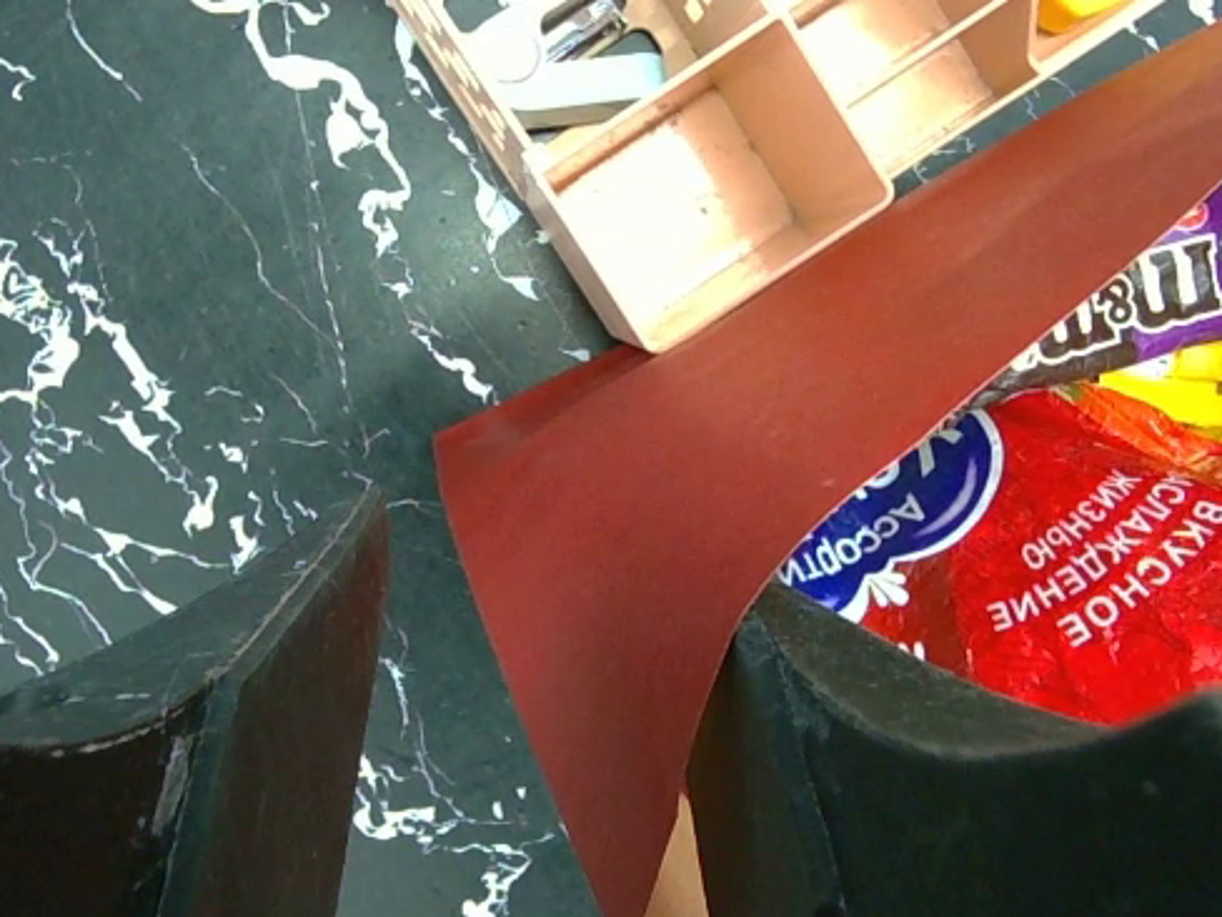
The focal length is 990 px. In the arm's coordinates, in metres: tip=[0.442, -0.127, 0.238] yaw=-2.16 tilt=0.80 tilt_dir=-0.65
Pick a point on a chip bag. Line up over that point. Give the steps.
Chip bag: pixel (1067, 547)
Where the gripper would land: (494, 405)
Error right in the image ~ 0.143 m
Error up in the image ~ -0.027 m
Image right, in the arm's axes = (cos(yaw), sin(yaw)) = (cos(-2.16), sin(-2.16)) = (-0.556, -0.831)
Image up, in the arm's axes = (-sin(yaw), cos(yaw)) = (0.831, -0.556)
Move = error right * image right + error up * image up = 0.143 * (-0.556, -0.831) + (-0.027) * (0.831, -0.556) = (-0.102, -0.104) m
Goal = tip + move = (0.442, -0.127) + (-0.102, -0.104) = (0.340, -0.231) m
Length of the move = sqrt((-0.102)**2 + (-0.104)**2) = 0.146 m
Lined up to begin with (within 0.02 m)? 0.146 >= 0.02, so no
